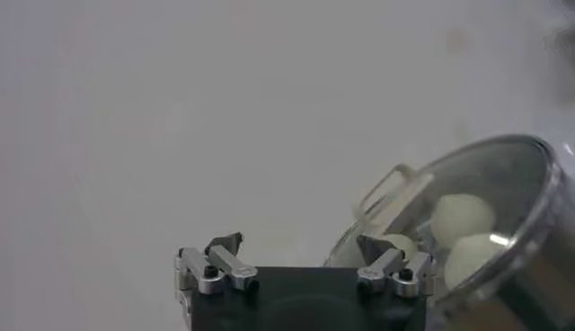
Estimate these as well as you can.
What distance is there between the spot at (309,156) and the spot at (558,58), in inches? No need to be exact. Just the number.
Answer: 25
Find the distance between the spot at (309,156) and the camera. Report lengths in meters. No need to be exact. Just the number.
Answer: 0.69
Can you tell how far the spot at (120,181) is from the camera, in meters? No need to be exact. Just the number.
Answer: 0.66
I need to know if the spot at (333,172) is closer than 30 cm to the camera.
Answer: No
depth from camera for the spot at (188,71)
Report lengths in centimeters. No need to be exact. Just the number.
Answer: 67
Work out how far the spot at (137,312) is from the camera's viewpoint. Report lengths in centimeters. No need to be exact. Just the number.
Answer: 64
